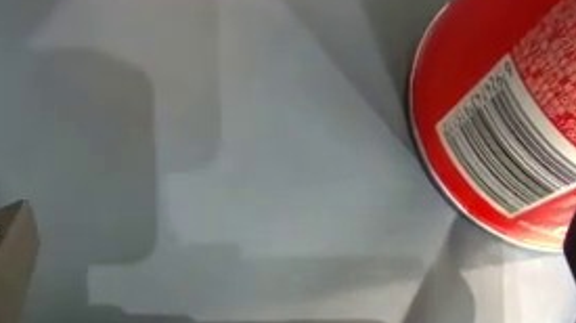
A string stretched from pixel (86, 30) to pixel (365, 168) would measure 6.9 centimetres.
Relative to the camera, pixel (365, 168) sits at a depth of 15.5 centimetres.
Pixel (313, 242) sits 14.8 centimetres from the camera.
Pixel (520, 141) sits 12.5 centimetres from the camera.
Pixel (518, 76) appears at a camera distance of 11.9 centimetres.
